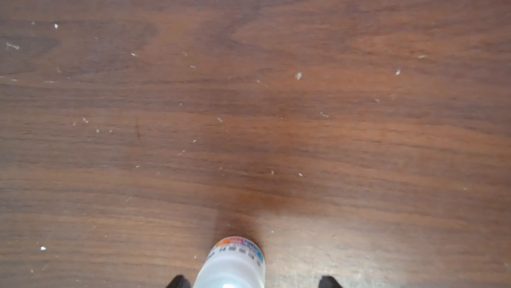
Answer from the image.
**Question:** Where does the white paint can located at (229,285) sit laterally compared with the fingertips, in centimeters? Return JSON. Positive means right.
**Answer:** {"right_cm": -1.0}

